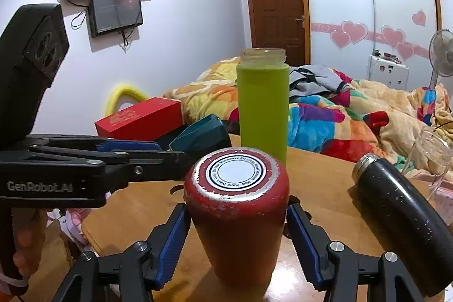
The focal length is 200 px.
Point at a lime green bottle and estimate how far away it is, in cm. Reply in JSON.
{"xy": [262, 69], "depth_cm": 18.5}
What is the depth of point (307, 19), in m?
1.53
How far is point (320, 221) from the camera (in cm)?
21.8
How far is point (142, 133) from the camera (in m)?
0.54
